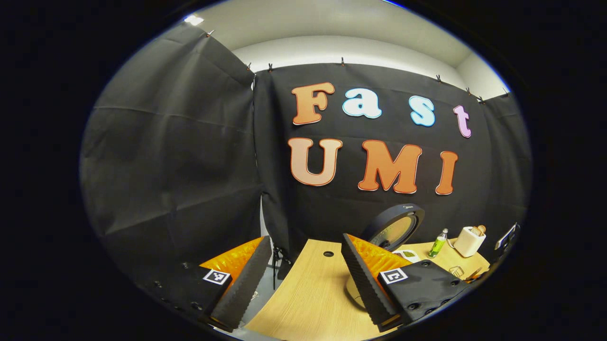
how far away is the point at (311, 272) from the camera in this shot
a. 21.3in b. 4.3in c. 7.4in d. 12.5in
a
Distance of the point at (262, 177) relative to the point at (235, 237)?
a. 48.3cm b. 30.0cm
a
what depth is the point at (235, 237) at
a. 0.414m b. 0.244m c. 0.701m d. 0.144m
c
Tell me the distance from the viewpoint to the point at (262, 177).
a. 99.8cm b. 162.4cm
a
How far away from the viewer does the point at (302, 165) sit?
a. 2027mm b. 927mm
b
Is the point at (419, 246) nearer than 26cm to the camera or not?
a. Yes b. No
b
